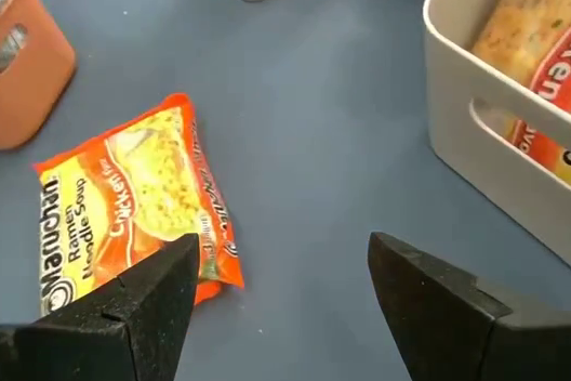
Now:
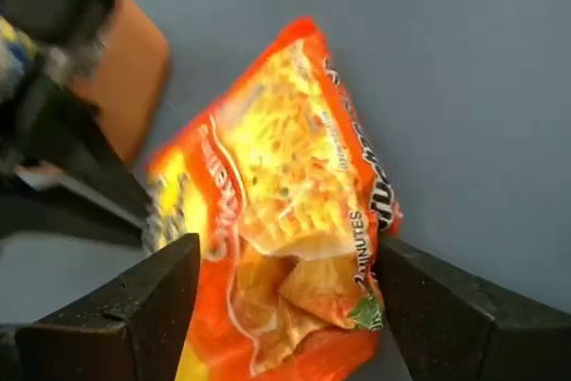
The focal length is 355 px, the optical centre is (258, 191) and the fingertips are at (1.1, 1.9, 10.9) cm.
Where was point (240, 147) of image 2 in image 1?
[133, 168]
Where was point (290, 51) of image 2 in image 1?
[171, 112]
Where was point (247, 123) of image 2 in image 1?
[138, 153]
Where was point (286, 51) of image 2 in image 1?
[168, 111]
